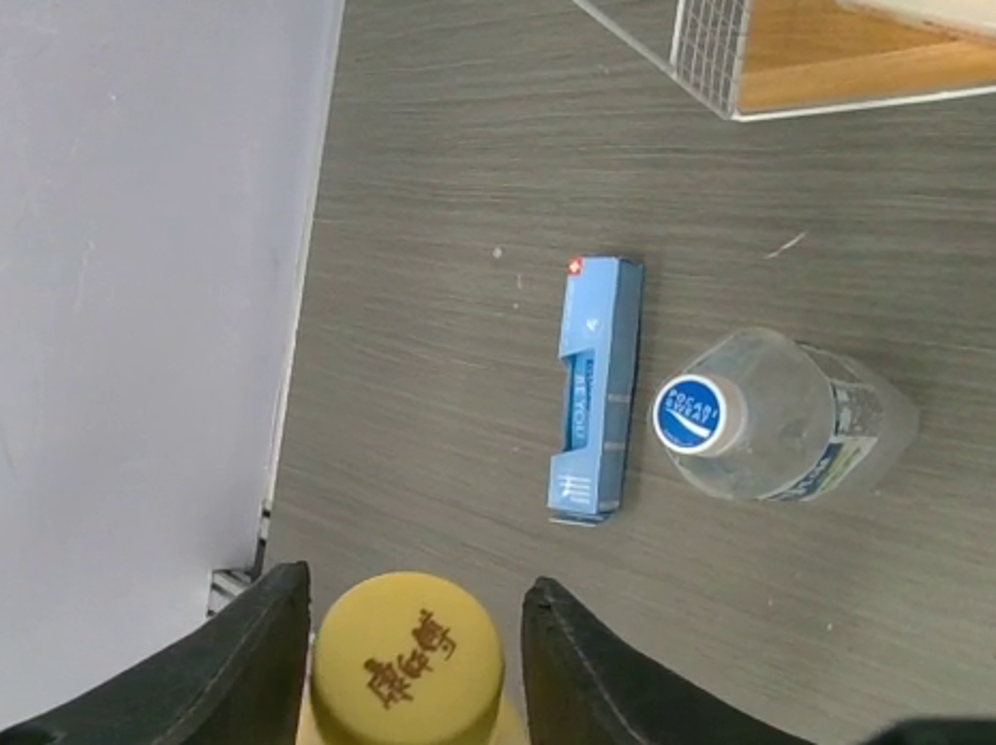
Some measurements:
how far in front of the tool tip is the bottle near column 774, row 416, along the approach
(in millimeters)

140 millimeters

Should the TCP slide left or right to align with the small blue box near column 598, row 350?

right

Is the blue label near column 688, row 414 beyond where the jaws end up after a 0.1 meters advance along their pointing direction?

yes

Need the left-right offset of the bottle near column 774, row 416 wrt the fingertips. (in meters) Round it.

right by 0.13 meters

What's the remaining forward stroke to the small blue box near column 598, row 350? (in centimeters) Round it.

32 centimeters

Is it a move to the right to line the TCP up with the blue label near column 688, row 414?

yes

